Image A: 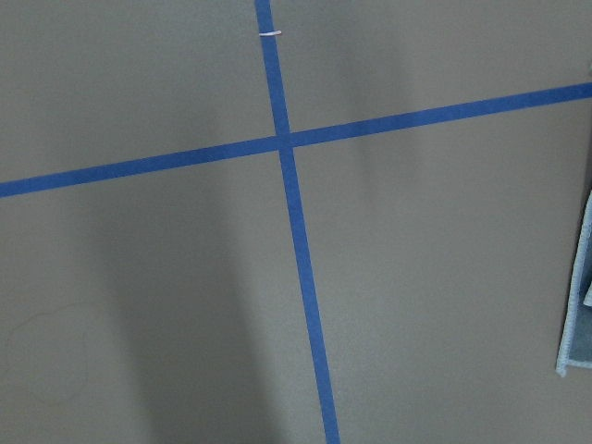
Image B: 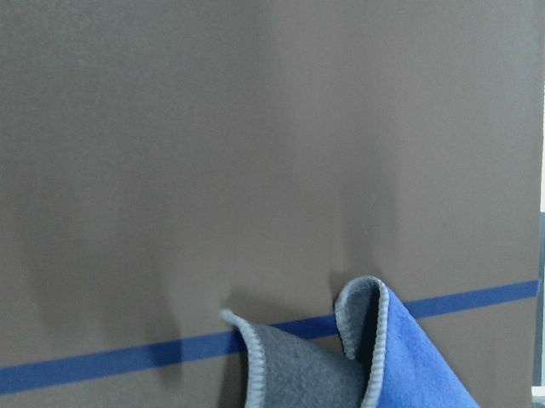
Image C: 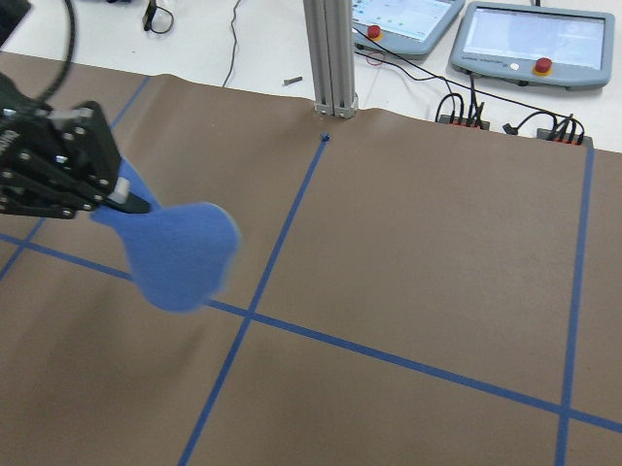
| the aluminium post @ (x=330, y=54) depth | 669 millimeters |
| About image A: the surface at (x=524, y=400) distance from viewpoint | 312 millimeters |
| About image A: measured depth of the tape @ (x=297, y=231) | 302 millimeters |
